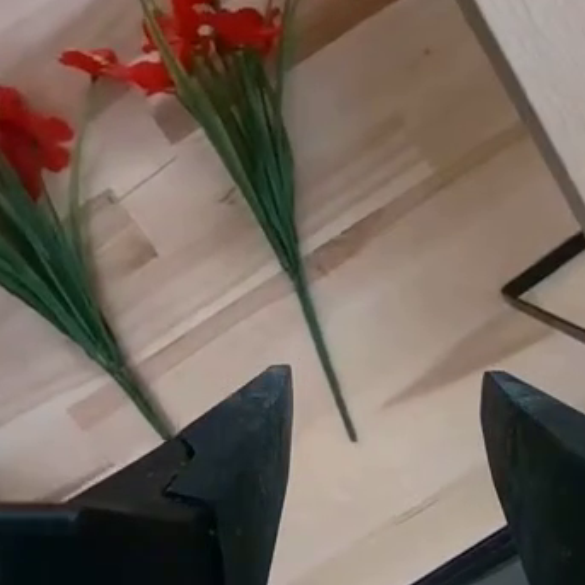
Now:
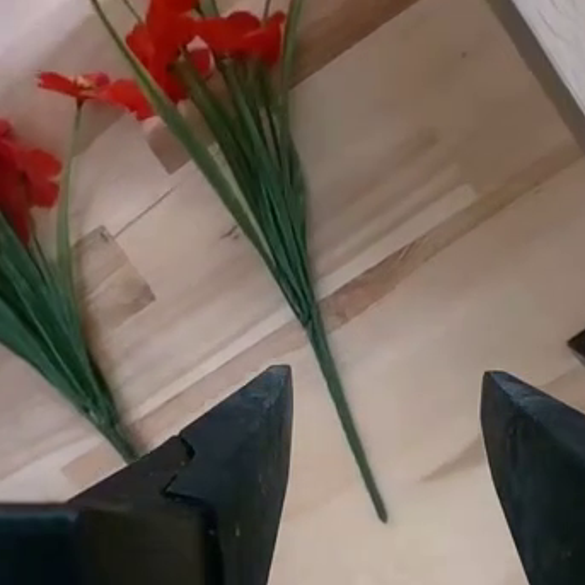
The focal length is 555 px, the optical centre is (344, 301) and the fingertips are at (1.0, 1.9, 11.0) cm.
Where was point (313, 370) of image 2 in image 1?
[298, 316]
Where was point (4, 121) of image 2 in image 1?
[16, 90]
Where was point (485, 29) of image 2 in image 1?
[455, 33]
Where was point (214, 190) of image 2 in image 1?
[221, 161]
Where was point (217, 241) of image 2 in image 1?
[214, 205]
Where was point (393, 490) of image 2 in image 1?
[361, 415]
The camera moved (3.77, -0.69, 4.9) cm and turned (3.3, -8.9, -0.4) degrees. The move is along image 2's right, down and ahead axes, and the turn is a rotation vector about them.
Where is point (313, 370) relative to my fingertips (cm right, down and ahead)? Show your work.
Same point in image 1: (298, 316)
Lens distortion: small
Corrected for the turn = (298, 316) rotated by (-3.3, 8.9, 0.4) degrees = (384, 348)
Shift in x = 384 - 313 = 71 px
Pixels from centre = 384 - 344 = 40 px
Depth = (focal length * move right - pixels from centre * move ahead) / shift = (555 * 3.77 - 40 * 4.9) / 71 = (2092.35 - 196) / 71 = 1896.35 / 71 = 26.7 cm
Right of the camera = (x - centre x) * depth / focal length = (313 - 344) * 26.7 / 555 = -1.5 cm
Down from the camera = (y - centre y) * depth / focal length = (370 - 301) * 26.7 / 555 = 3.3 cm
Offset = (right, down, depth) - fingertips = (-1.5, 3.3, 26.7) - (1.0, 1.9, 11.0) = (-2.5, 1.4, 15.7) cm
Between the fingers? no
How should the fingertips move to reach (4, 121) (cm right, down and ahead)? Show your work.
Same point in image 1: (16, 90)
Lens distortion: small
Corrected for the turn = (16, 90) rotated by (-3.3, 8.9, 0.4) degrees = (129, 138)
Shift in x = 129 - 4 = 125 px
Pixels from centre = 129 - 344 = -215 px
Depth = (focal length * move right - pixels from centre * move ahead) / shift = (555 * 3.77 - (-215) * 4.9) / 125 = (2092.35 - (-1053.5)) / 125 = 3145.85 / 125 = 25.2 cm
Right of the camera ≈ -15.7 cm
Down from the camera ≈ -8.2 cm
Offset = (right, down, depth) - fingertips = (-15.7, -8.2, 25.2) - (1.0, 1.9, 11.0) = (-16.7, -10.1, 14.2) cm
Between the fingers? no
